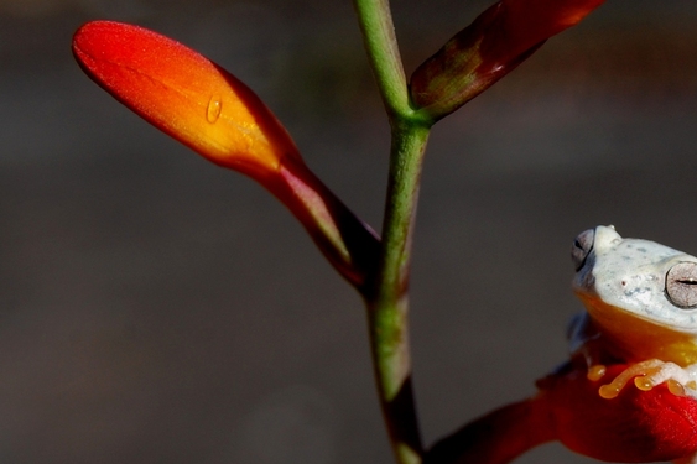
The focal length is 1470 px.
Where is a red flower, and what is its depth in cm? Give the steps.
Location: (222, 130)
Edge pixels: (88, 24), (375, 254)
Size in the image = sqrt((375 - 88)^2 + (254 - 24)^2) = 368 px
Real size: about 3.0 cm
Distance from the camera = focal length * real size / size in the image = 1470 * 3.0 / 368 = 12.0 cm
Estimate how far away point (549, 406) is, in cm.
12.8
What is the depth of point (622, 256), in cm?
12.1
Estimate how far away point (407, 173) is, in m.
0.117
